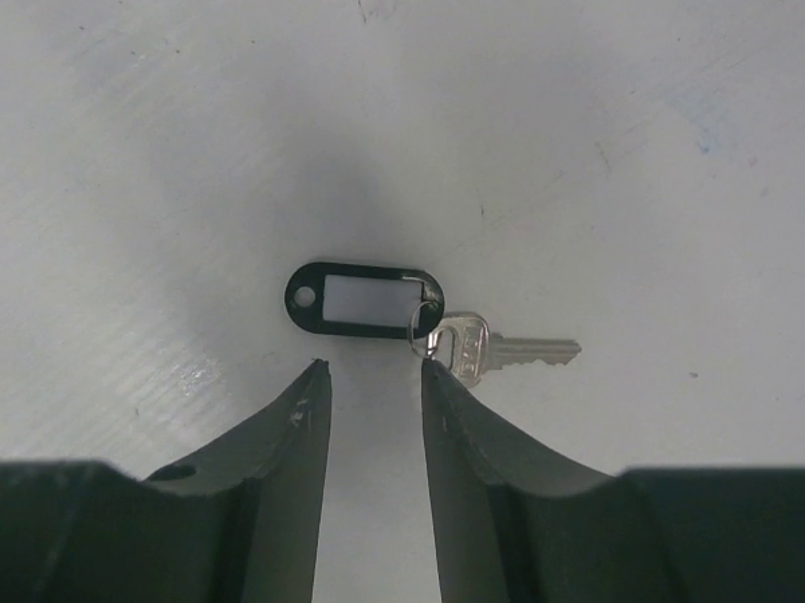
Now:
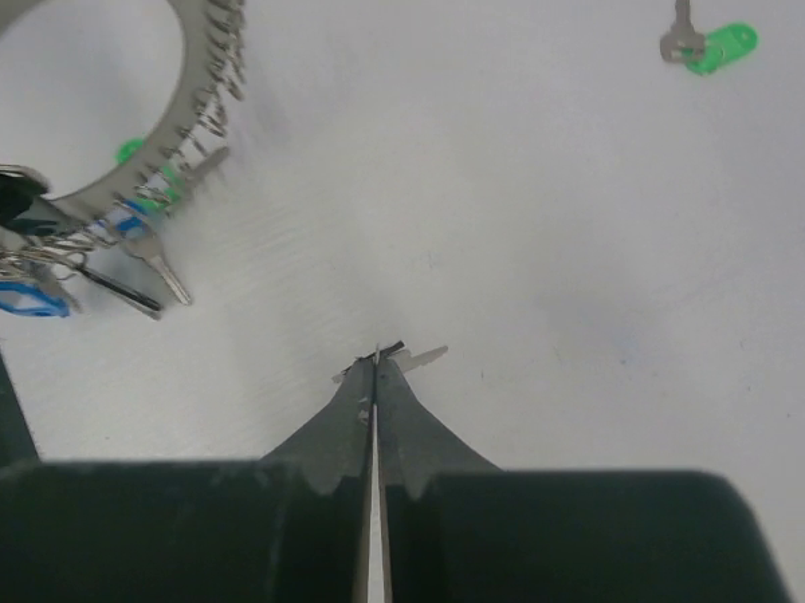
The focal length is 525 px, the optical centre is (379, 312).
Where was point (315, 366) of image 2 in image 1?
[190, 248]
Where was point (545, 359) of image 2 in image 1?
[582, 166]
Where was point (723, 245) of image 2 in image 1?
out of view
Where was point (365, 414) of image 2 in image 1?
on the gripper
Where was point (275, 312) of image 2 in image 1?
[86, 161]
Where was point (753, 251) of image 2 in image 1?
out of view
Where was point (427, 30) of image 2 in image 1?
out of view
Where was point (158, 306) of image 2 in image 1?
out of view
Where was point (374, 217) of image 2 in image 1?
out of view
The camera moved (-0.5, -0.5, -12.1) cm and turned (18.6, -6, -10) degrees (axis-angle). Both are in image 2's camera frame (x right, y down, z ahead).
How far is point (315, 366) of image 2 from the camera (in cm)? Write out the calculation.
Match in image 1: (190, 248)
Lens distortion: small
Without the rotation = (190, 248) rotated by (-18.6, 6, 10) degrees = (248, 392)
Shift in x = 248 - 315 = -67 px
Pixels from centre = 248 - 379 = -131 px
Depth = (focal length * move right - pixels from centre * move ahead) / shift = (525 * (-0.5) - (-131) * (-12.1)) / (-67) = (-262.5 - 1585.1) / (-67) = -1847.6 / (-67) = 27.6 cm
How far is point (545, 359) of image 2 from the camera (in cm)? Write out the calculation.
Match in image 1: (582, 166)
Lens distortion: small
Without the rotation = (582, 166) rotated by (-18.6, 6, 10) degrees = (650, 379)
Shift in x = 650 - 545 = 105 px
Pixels from centre = 650 - 379 = 271 px
Depth = (focal length * move right - pixels from centre * move ahead) / shift = (525 * (-0.5) - 271 * (-12.1)) / 105 = (-262.5 - (-3279.1)) / 105 = 3016.6 / 105 = 28.7 cm
